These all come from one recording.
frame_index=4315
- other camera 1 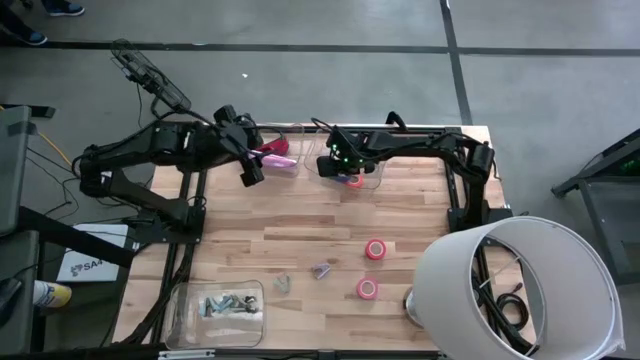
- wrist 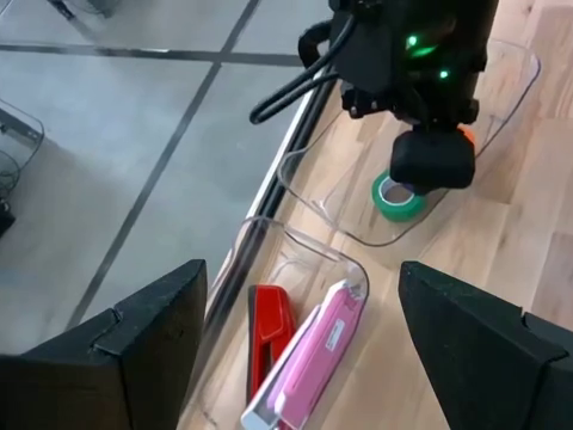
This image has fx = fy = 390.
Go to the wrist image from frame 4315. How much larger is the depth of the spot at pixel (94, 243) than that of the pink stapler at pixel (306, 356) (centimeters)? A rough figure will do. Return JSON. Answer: {"value_cm": 165}
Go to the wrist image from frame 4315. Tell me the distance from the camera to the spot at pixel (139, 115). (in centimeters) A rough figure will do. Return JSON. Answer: {"value_cm": 234}
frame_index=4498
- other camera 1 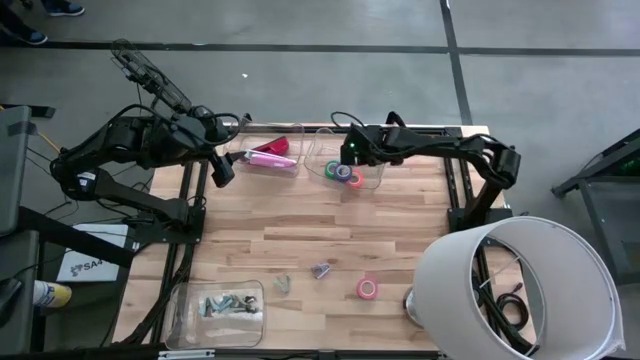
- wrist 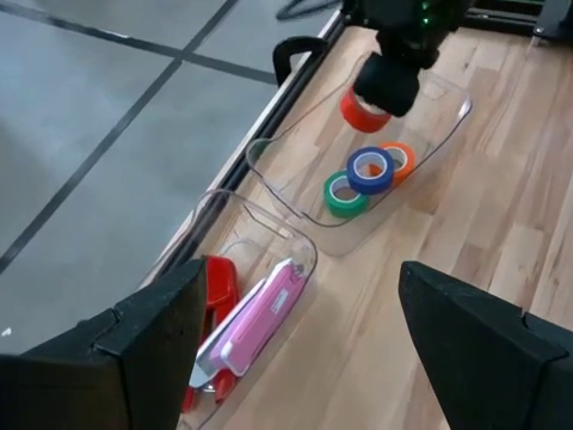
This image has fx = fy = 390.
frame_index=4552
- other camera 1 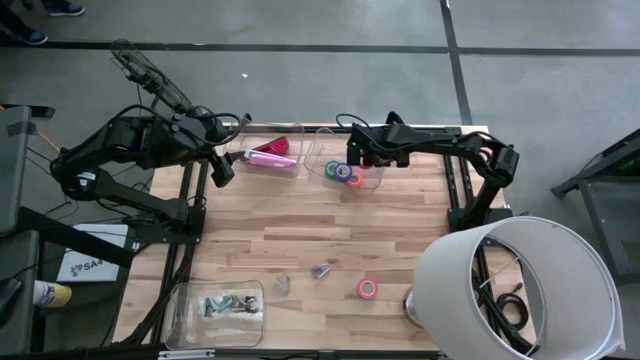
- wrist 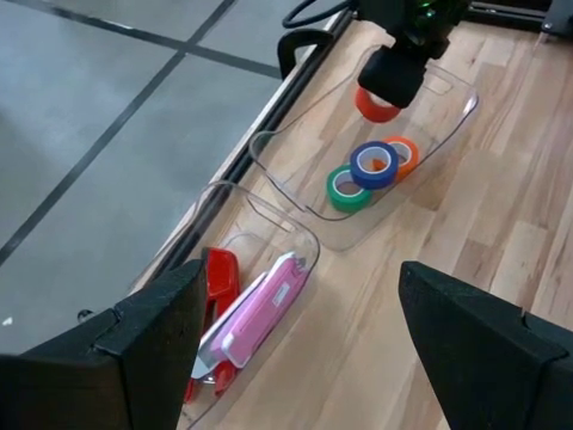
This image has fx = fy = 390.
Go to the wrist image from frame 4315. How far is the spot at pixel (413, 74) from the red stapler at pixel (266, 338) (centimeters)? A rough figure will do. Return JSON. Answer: {"value_cm": 30}
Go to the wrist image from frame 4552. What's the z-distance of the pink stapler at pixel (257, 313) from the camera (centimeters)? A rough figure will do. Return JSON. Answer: {"value_cm": 39}
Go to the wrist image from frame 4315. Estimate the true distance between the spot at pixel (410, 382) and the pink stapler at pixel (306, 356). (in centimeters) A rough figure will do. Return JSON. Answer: {"value_cm": 12}
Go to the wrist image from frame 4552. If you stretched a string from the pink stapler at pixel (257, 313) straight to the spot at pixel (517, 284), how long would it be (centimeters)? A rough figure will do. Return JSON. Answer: {"value_cm": 30}
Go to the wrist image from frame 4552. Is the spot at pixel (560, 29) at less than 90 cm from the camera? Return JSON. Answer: {"value": true}
